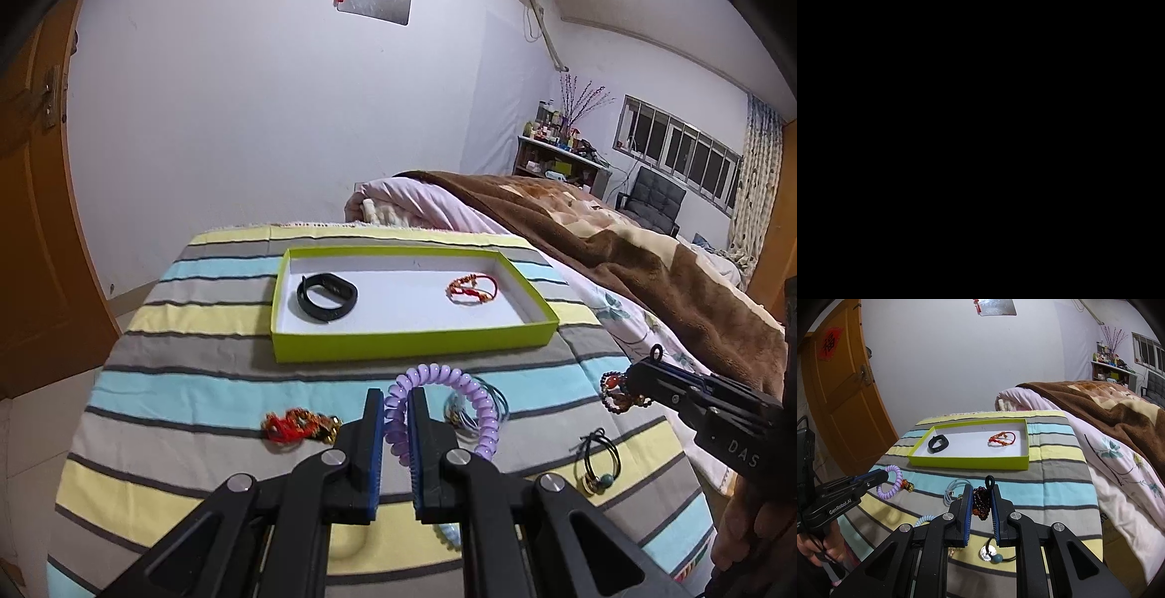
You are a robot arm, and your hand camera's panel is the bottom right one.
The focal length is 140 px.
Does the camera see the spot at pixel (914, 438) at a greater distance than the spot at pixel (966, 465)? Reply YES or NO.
YES
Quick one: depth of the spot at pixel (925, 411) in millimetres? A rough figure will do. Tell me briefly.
About 1306mm from the camera.
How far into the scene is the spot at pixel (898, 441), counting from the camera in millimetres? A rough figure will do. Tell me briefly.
Somewhere near 471mm.
